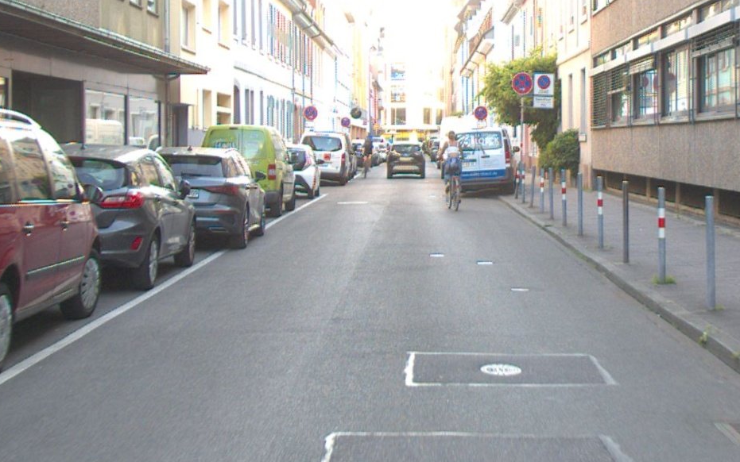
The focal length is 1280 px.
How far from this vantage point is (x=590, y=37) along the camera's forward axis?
37034 millimetres

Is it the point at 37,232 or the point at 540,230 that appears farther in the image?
the point at 540,230

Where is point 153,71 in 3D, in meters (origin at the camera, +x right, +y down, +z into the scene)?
(-5.09, -3.61, 30.64)

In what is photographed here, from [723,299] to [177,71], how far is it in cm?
2138

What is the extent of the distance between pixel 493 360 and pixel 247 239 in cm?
1011

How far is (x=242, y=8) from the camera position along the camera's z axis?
47269mm

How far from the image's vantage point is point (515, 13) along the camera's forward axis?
65.9 metres

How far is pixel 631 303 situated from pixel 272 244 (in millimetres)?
8542

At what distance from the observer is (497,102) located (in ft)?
151

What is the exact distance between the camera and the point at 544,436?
710 centimetres

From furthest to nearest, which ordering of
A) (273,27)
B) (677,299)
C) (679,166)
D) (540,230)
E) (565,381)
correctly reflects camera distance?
(273,27) → (679,166) → (540,230) → (677,299) → (565,381)

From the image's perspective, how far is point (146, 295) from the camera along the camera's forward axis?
1382 centimetres

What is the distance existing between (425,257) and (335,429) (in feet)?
34.2

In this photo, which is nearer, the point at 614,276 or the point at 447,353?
the point at 447,353

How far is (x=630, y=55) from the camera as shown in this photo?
2926cm

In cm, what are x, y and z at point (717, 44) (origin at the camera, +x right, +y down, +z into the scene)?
(572, -291, 2065)

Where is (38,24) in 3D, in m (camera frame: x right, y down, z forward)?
(-4.74, -2.83, 18.67)

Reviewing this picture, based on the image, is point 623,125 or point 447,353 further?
point 623,125

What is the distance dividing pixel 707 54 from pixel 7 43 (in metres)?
11.4

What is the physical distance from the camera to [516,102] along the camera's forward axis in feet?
147

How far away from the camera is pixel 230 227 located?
18.6m

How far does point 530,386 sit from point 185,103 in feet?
87.0

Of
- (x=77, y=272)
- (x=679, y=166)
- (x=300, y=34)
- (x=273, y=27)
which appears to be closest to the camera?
(x=77, y=272)
